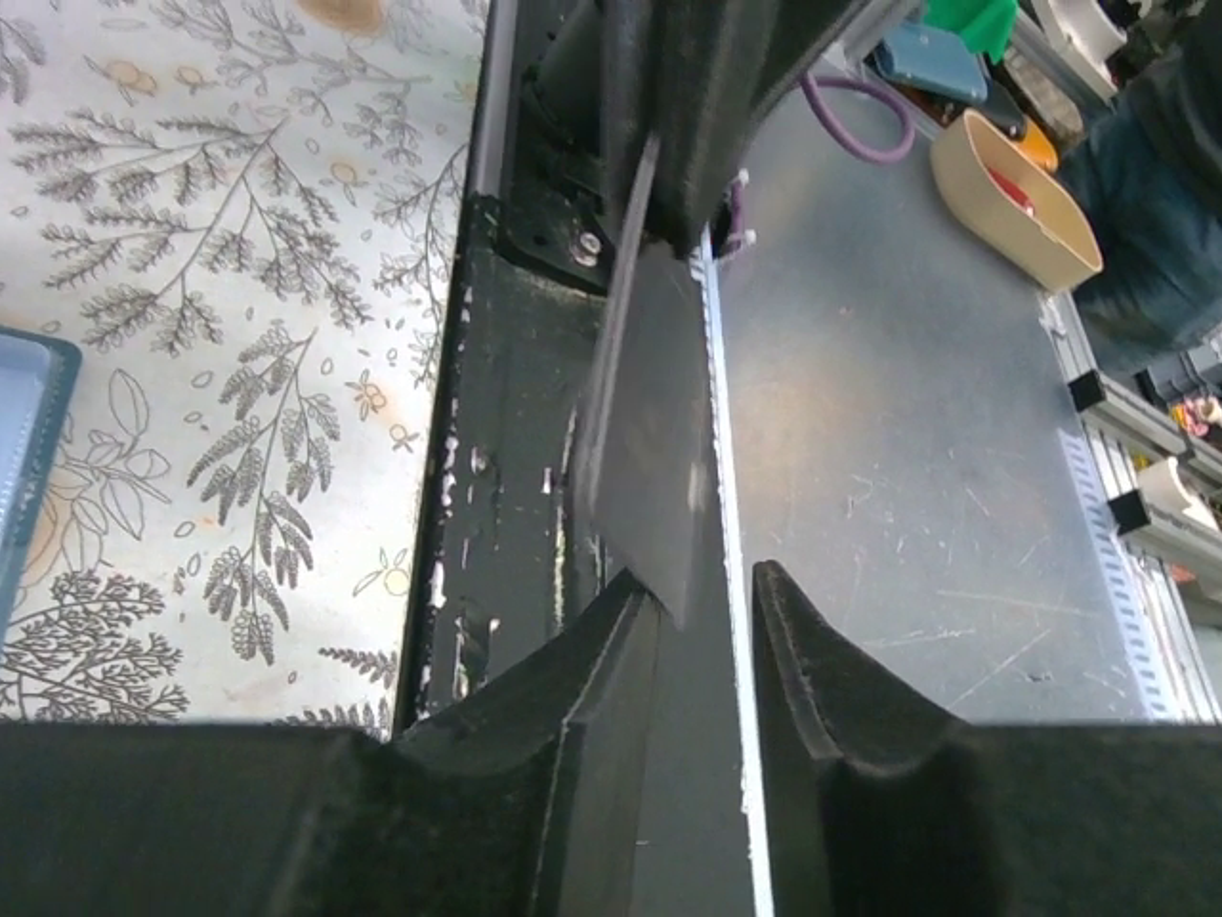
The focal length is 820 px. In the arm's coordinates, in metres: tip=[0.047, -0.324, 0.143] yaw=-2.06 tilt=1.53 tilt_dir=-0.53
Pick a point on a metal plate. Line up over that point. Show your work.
Metal plate: at (898, 421)
Where the gripper would land: (429, 753)
Gap right in the image ≈ 0.227 m
Gap up in the image ≈ 0.233 m
Image right, in the arm's axes = (cos(yaw), sin(yaw)) = (cos(-2.06), sin(-2.06)) = (-0.470, -0.883)
Image up, in the arm's axes = (-sin(yaw), cos(yaw)) = (0.883, -0.470)
Move = gap right × image right + gap up × image up = 0.227 × (-0.470, -0.883) + 0.233 × (0.883, -0.470) = (0.099, -0.310) m
Target = tip + move = (0.047, -0.324) + (0.099, -0.310) = (0.146, -0.634) m
Length of the move = √(0.099² + (-0.310)²) = 0.325 m
Lined up already (within 0.02 m)? 0.325 ≥ 0.02, so no
